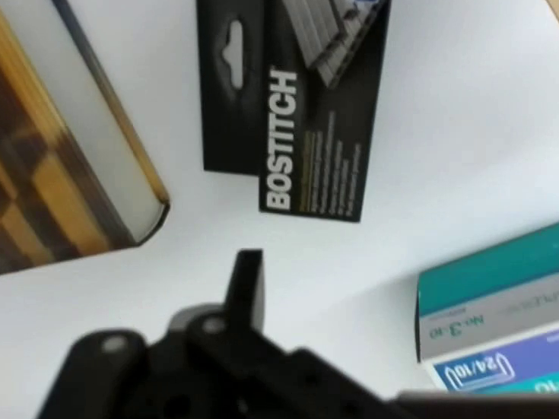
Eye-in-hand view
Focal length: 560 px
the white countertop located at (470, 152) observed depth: 0.226 m
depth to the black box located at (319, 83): 0.211 m
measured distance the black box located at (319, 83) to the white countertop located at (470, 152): 0.069 m
